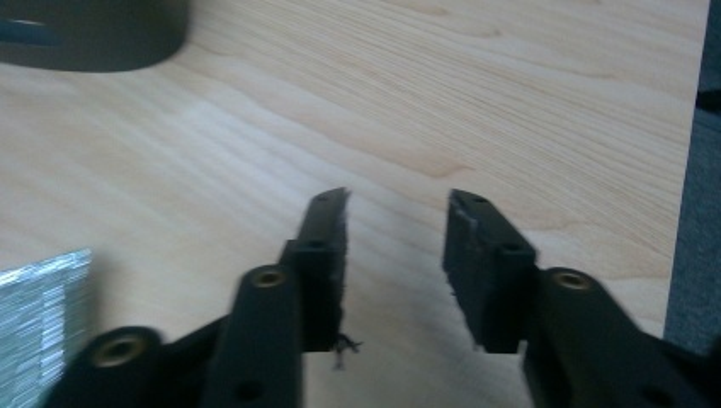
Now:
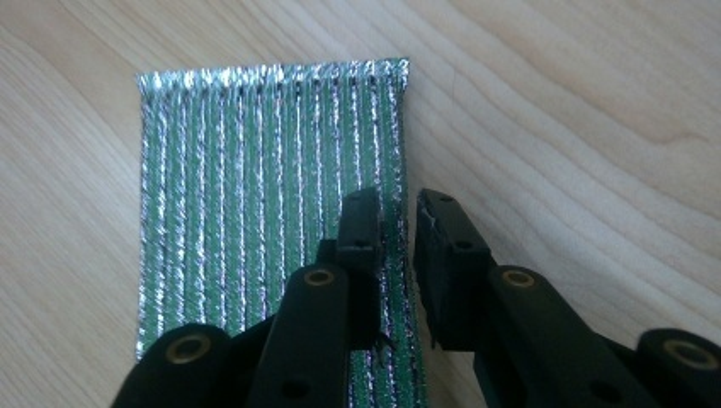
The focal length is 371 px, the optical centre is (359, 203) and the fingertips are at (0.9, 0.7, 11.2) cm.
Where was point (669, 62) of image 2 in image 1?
[432, 120]
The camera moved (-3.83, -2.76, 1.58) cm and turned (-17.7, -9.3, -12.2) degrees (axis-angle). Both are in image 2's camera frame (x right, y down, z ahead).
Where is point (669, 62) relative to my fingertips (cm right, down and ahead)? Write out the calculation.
In image 1: (432, 120)
Lens distortion: small
Without the rotation = (432, 120) rotated by (17.7, 9.3, 12.2) degrees = (544, 7)
Disparity in x = 544 - 669 = -125 px
Pixels from centre = 544 - 359 = 185 px
Depth = (focal length * move right - pixels from centre * move ahead) / disparity = (371 * (-3.83) - 185 * 1.58) / (-125) = (-1420.93 - 292.3) / (-125) = -1713.23 / (-125) = 13.7 cm
Right of the camera = (x - centre x) * depth / focal length = (669 - 359) * 13.7 / 371 = 11.4 cm
Down from the camera = (y - centre y) * depth / focal length = (62 - 203) * 13.7 / 371 = -5.2 cm
From the fingertips = (right, down, depth) - fingertips = (11.4, -5.2, 13.7) - (0.9, 0.7, 11.2) = (10.5, -5.9, 2.5) cm
Would closing now pinch that exact spot? no
